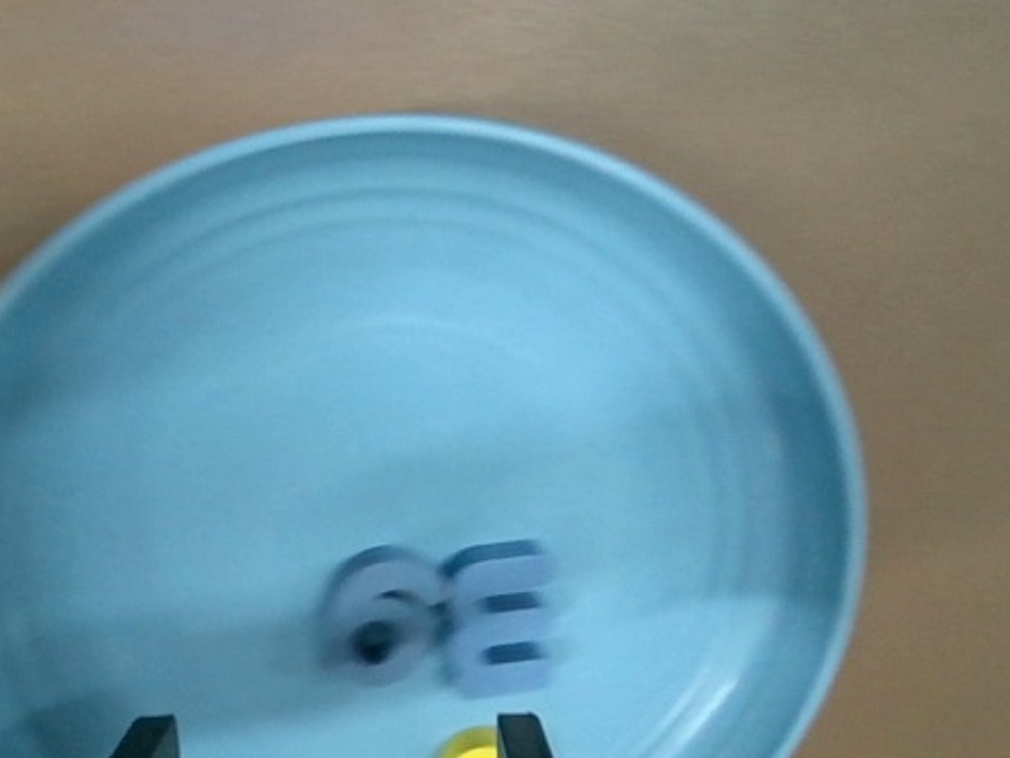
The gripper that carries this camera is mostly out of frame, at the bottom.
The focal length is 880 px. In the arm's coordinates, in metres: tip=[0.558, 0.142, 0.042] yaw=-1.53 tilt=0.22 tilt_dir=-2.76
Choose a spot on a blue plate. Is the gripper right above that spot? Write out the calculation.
Blue plate: pixel (327, 341)
Going straight down, the gripper lands at: (333, 641)
Offset right in the image ≈ 0.002 m
Offset up in the image ≈ 0.068 m
Image right, in the arm's axes = (cos(yaw), sin(yaw)) = (cos(-1.53), sin(-1.53)) = (0.041, -0.999)
Image up, in the arm's axes = (-sin(yaw), cos(yaw)) = (0.999, 0.041)
Move = offset right × image right + offset up × image up = 0.002 × (0.041, -0.999) + 0.068 × (0.999, 0.041) = (0.068, 0.001) m
Goal = tip + move = (0.558, 0.142) + (0.068, 0.001) = (0.626, 0.143) m
Distance to move = √(0.068² + 0.001²) = 0.068 m
Lined up (within 0.02 m)? 0.068 ≥ 0.02, so no
